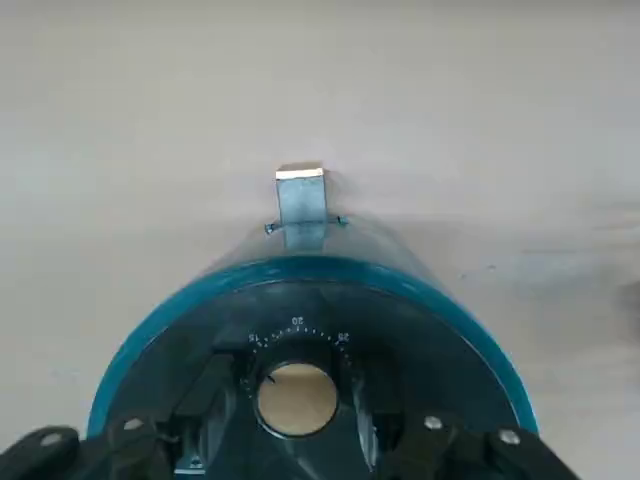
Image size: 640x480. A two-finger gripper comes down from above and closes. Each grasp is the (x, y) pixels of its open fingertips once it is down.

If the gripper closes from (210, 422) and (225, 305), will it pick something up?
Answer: No

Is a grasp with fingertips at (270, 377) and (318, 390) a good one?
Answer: No

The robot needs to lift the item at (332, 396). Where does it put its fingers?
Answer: [[228, 364], [363, 390]]

